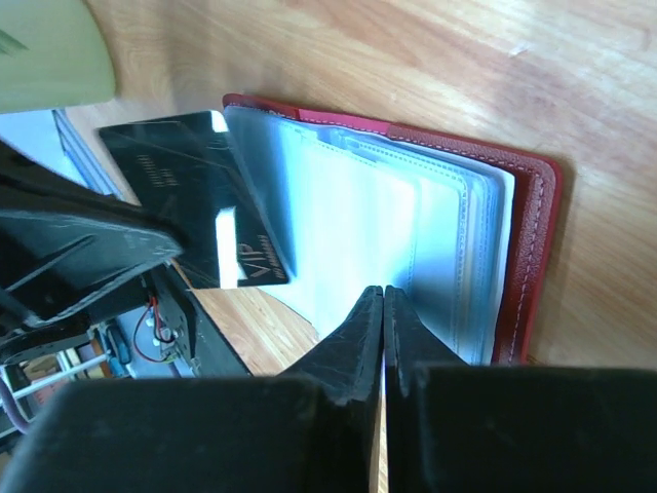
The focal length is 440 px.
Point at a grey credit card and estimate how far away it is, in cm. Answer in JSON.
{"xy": [169, 151], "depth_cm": 17.3}
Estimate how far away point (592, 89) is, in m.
0.093
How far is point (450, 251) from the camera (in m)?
0.127
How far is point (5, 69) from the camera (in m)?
0.287
